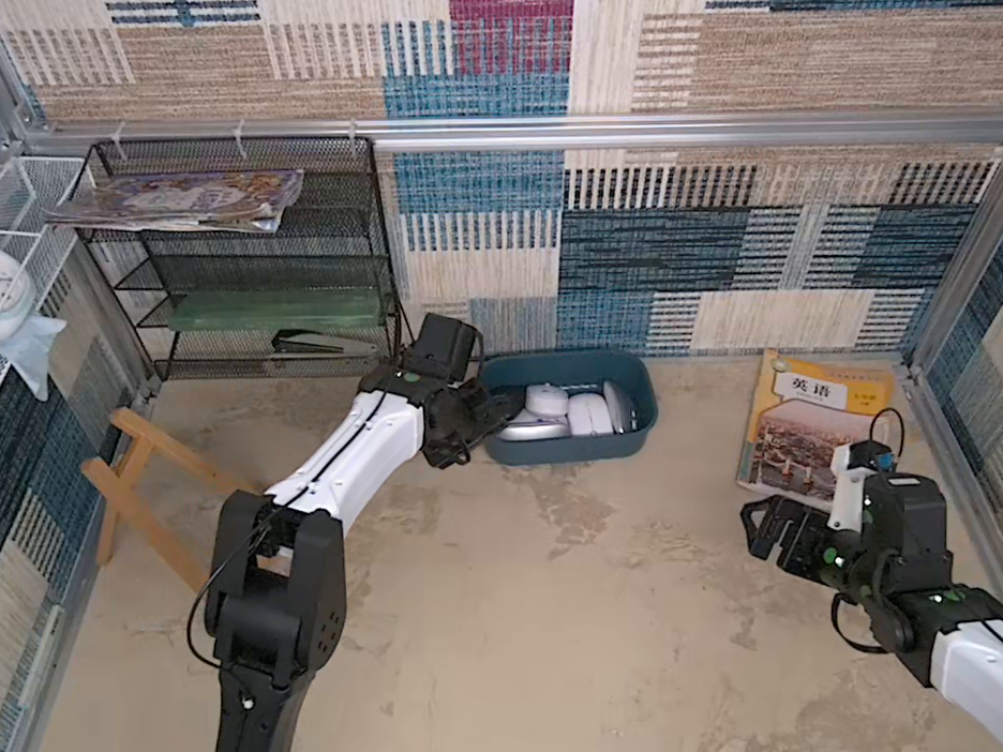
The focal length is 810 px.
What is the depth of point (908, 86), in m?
0.940
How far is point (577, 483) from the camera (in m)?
1.093
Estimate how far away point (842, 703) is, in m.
0.901
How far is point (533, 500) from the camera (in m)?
1.071
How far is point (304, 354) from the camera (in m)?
1.101
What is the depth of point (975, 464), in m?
1.148
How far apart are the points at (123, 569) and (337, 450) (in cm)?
50.8
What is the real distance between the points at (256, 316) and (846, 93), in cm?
74.6
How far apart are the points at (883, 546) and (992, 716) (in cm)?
16.3
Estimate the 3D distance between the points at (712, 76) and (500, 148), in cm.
25.7
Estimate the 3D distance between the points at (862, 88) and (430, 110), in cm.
50.1
